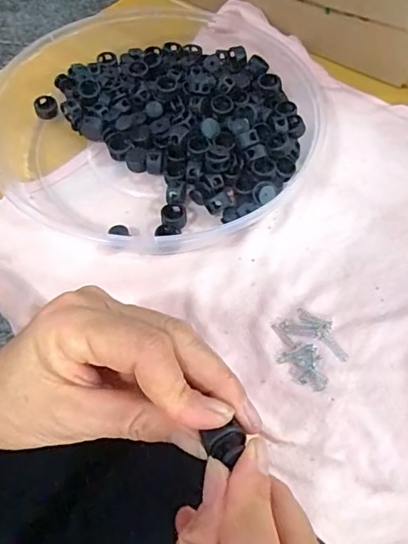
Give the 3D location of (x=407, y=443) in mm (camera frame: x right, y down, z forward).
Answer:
(106, 88, 253)

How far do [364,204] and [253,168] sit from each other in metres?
0.08

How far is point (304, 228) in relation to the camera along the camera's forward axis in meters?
0.32

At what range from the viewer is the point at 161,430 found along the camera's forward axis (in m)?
0.20

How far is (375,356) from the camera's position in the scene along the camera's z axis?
0.907 feet

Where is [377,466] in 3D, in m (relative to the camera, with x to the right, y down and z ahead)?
(0.088, 0.097, 0.248)

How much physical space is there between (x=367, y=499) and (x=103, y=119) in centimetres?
29.7

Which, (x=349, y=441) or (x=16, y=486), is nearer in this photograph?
(x=349, y=441)

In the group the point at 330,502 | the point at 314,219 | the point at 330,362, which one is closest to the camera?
the point at 330,502

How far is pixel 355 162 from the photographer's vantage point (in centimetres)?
35.0

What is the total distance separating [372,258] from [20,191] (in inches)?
9.61

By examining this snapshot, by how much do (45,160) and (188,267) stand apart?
0.15m

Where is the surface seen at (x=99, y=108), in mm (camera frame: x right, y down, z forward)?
(-80, -126, 360)

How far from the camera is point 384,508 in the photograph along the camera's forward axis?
23.7 centimetres

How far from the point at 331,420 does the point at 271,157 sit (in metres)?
0.17

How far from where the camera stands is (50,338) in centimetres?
20.3

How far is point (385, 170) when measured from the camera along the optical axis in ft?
1.13

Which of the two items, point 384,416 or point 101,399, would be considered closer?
point 101,399

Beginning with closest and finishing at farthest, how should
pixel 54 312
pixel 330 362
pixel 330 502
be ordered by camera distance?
pixel 54 312, pixel 330 502, pixel 330 362

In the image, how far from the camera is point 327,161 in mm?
349

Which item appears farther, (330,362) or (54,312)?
(330,362)

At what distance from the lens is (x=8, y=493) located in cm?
38.3

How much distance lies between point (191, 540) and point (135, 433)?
46mm
